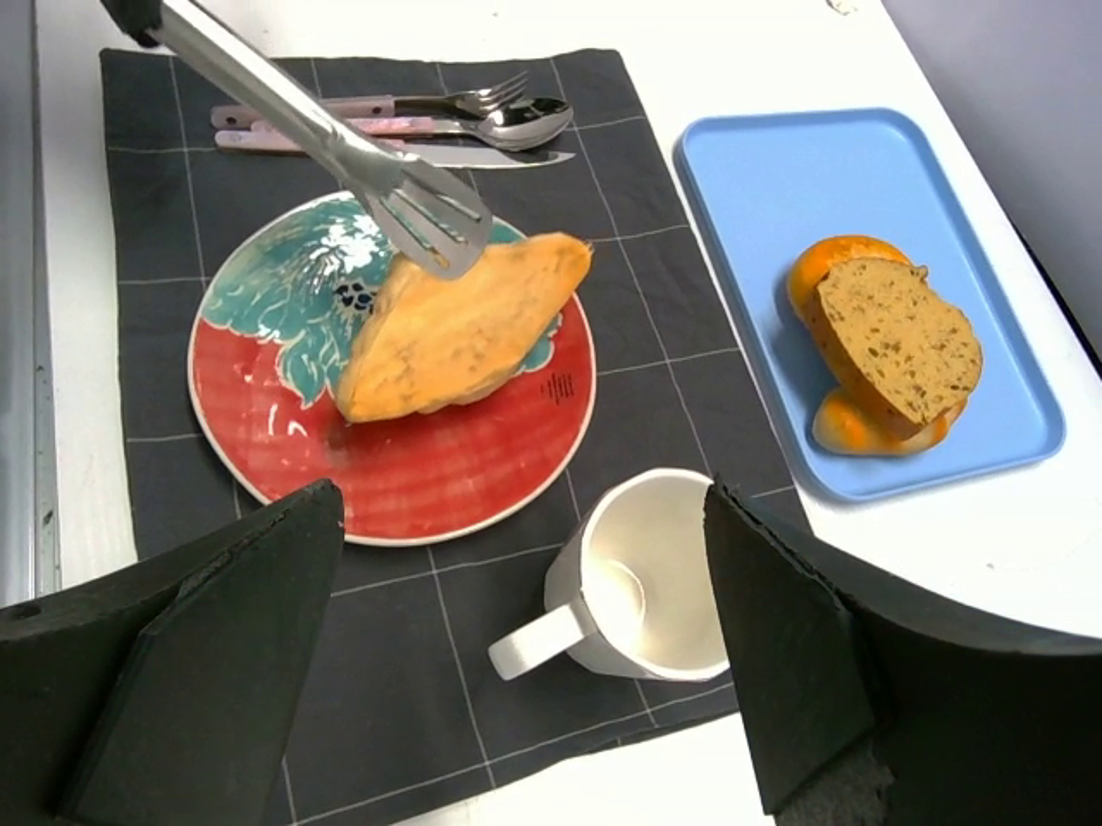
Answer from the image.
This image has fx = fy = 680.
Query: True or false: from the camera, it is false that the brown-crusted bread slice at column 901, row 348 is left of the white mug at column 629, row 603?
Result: true
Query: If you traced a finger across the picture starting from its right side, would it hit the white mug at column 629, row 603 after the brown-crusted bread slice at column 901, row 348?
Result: yes
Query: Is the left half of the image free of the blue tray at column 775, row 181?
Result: yes
